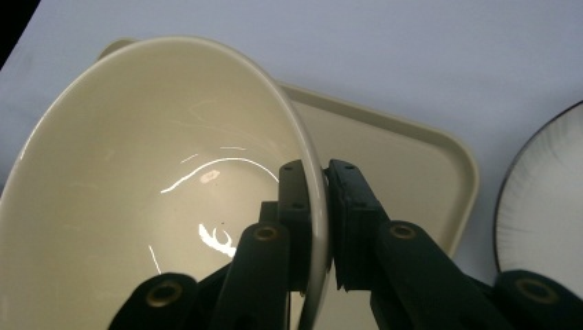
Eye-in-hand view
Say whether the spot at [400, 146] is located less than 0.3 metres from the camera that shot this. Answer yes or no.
yes
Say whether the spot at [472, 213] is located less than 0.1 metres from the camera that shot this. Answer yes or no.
no
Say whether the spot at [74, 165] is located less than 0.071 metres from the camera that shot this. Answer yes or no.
no
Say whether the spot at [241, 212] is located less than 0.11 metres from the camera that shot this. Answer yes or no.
no
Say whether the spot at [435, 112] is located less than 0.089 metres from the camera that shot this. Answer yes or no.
no
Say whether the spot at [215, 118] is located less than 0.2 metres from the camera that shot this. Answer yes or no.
yes
